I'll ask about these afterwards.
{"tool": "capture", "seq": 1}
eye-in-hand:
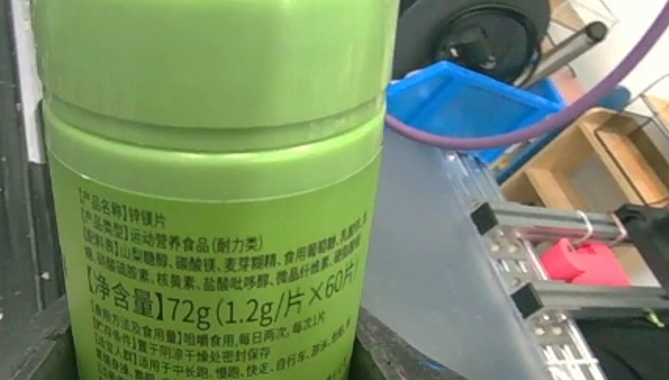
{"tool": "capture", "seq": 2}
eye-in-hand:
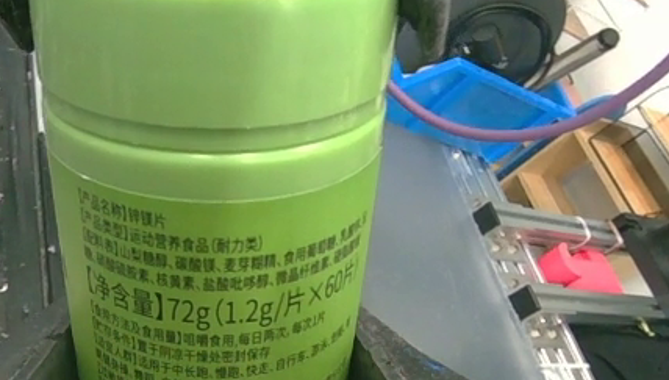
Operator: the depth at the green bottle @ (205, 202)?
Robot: 81 millimeters
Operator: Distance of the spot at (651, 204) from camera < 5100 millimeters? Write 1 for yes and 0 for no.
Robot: 1
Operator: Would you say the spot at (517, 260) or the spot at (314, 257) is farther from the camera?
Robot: the spot at (517, 260)
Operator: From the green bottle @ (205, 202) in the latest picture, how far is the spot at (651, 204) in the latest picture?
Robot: 2289 millimeters
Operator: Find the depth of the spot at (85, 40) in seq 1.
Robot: 69 millimeters
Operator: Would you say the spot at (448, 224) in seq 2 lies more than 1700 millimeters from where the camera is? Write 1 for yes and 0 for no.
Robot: 0
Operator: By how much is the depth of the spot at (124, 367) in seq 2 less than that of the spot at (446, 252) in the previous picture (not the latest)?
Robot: 654 millimeters
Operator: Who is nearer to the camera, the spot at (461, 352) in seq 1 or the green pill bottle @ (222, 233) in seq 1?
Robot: the green pill bottle @ (222, 233) in seq 1
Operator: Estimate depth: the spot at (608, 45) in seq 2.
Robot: 924 millimeters
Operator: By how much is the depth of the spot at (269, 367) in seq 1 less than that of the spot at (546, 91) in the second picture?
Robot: 804 millimeters
